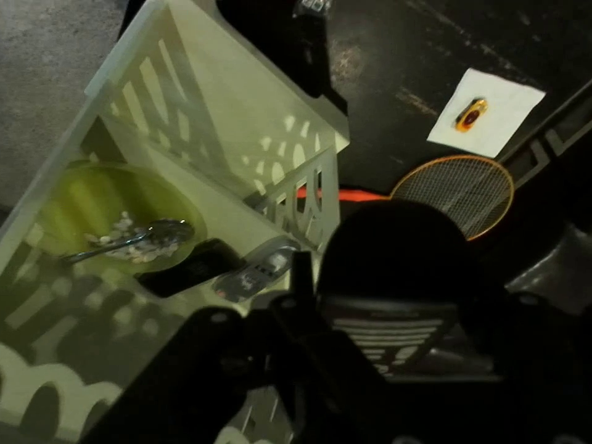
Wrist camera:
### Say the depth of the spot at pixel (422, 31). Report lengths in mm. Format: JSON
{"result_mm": 812}

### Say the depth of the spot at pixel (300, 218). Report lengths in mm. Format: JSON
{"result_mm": 839}

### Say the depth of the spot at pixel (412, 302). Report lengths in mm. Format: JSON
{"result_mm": 142}

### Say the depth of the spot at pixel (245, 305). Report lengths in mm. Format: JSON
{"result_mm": 723}

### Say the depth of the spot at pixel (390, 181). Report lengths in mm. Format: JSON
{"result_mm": 1071}

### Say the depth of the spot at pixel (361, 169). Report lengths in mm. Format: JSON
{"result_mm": 1046}

